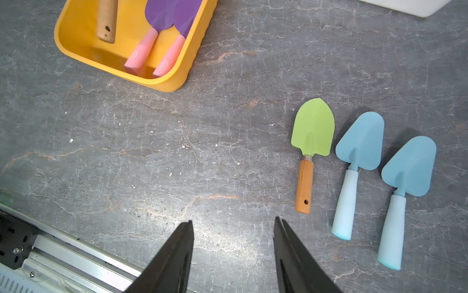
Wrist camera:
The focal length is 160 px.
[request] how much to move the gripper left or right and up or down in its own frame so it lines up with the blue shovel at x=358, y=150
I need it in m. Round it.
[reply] 0.22 metres to the right, then 0.05 metres down
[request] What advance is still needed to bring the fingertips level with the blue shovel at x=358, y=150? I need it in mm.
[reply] About 189 millimetres
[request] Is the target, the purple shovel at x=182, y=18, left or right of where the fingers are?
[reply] Left
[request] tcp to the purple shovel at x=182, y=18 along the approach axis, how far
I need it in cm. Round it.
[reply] About 36 centimetres
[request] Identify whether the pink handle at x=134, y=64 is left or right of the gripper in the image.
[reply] Left
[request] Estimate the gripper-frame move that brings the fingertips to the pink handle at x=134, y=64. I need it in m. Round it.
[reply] 0.18 metres to the left, then 0.07 metres up, then 0.27 metres forward
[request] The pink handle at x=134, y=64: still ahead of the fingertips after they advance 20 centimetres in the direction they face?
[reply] Yes
